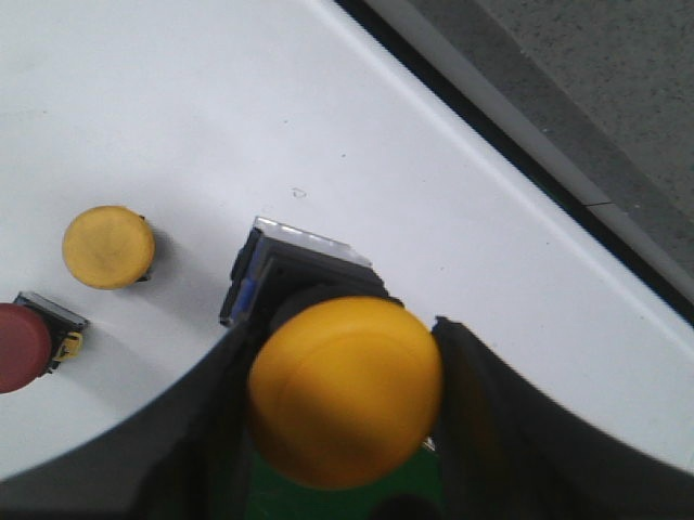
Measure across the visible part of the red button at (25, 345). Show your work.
Actual size ≈ 3.3 cm
Opposite edges: (25, 308), (25, 385)
Apparent size = 385 - 308 = 77 px
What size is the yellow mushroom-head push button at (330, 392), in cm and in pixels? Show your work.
Actual size ≈ 3.9 cm
Opposite edges: (248, 392), (441, 392)
Apparent size = 441 - 248 = 193 px
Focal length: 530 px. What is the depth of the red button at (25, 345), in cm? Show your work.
Depth = focal length · actual size / apparent size = 530 · 3.3 / 77 = 22.7 cm
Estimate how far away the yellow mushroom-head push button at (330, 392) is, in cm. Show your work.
Depth = focal length · actual size / apparent size = 530 · 3.9 / 193 = 10.7 cm
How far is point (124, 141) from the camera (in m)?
0.317
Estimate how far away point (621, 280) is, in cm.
42.9
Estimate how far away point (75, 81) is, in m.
0.309
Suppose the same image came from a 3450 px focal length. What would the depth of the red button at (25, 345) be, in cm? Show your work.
Depth = focal length · actual size / apparent size = 3450 · 3.3 / 77 = 147.9 cm
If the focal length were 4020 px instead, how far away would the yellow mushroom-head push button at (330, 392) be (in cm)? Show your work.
Depth = focal length · actual size / apparent size = 4020 · 3.9 / 193 = 81.2 cm
